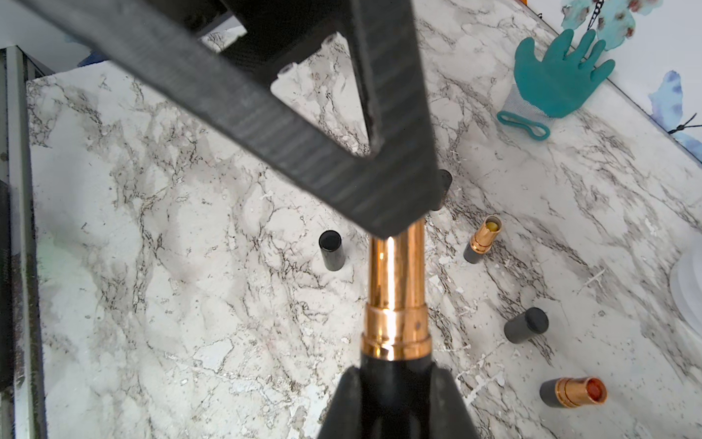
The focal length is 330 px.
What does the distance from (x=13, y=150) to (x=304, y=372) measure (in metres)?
0.382

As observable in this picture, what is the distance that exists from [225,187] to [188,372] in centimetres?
16.8

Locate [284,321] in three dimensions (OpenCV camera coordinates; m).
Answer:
(-0.056, 0.083, 0.308)

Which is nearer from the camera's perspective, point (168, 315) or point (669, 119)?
point (168, 315)

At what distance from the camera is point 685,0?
0.350 m

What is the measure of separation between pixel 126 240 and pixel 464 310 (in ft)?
1.085

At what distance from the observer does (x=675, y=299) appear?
29.6 centimetres

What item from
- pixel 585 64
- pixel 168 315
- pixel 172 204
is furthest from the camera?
pixel 585 64

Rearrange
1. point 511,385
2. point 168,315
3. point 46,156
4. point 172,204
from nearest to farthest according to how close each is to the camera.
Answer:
1. point 511,385
2. point 168,315
3. point 172,204
4. point 46,156

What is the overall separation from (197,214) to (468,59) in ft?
1.317

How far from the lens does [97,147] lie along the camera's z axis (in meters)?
0.398

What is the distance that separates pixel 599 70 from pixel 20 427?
2.298 feet

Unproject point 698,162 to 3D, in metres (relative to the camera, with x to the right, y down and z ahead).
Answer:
(0.465, -0.071, 0.391)

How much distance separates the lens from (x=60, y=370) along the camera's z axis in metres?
0.299

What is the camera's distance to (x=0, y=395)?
0.956ft

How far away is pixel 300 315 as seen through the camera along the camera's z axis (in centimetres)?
30.9

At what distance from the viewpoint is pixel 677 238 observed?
0.329m

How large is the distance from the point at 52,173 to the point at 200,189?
0.512 ft

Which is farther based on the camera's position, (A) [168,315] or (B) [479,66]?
(B) [479,66]

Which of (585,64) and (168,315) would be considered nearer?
(168,315)

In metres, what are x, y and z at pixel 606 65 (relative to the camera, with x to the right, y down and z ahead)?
(0.365, -0.204, 0.425)

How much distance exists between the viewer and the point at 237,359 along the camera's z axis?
29.6 cm

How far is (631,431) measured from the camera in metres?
0.258
